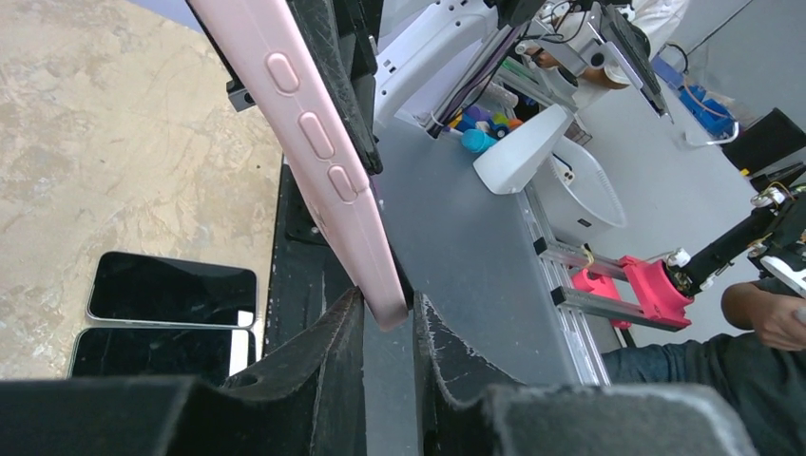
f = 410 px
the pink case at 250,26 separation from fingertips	10cm
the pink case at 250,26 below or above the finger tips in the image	Above
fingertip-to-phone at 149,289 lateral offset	Left by 24cm
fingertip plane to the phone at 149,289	14cm
